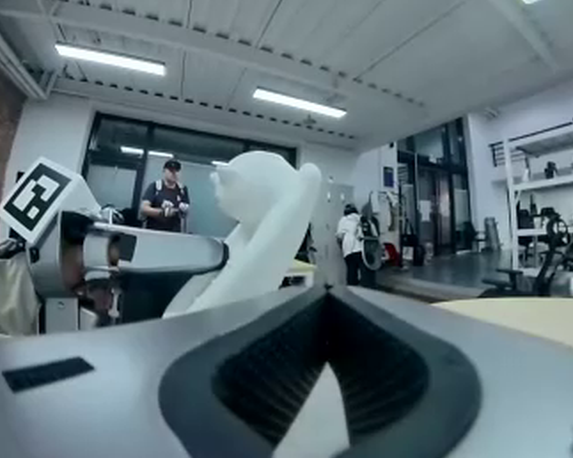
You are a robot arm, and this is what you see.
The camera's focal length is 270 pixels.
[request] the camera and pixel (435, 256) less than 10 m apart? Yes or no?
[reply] yes
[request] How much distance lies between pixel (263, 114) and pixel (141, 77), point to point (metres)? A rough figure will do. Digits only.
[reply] 2.0
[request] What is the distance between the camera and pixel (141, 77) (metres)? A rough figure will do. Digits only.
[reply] 3.2
